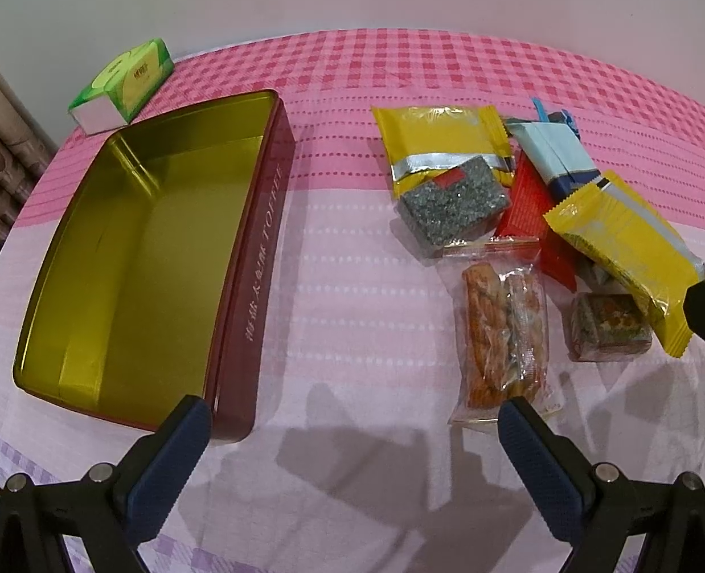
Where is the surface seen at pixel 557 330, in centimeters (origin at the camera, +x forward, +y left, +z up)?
(17.3, -11.6, -2.4)

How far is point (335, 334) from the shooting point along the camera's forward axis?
0.188 meters

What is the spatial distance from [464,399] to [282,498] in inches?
4.12

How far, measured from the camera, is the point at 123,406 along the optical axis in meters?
0.185

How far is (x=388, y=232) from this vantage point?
0.701ft

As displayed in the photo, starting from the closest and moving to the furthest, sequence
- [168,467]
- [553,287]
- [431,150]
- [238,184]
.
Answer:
[168,467]
[553,287]
[431,150]
[238,184]

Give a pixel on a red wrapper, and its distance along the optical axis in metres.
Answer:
(531,207), 0.194 metres

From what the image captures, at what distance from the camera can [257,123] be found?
0.251m

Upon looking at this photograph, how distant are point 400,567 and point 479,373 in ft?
0.344

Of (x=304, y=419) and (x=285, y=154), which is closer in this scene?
(x=304, y=419)

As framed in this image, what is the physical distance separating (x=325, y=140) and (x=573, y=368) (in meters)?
0.236

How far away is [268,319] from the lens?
19.7 centimetres

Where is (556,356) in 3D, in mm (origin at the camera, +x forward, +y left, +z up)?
(166, -112, -38)

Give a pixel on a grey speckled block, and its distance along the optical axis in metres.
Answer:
[451,201], 0.182 metres

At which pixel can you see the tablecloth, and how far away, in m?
(360, 298), 0.196 m

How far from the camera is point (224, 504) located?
5.95 inches

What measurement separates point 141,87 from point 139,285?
301mm

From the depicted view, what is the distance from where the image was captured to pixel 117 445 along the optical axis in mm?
169

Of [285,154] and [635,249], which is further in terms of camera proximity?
[285,154]

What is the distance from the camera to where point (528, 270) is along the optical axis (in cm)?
17.3
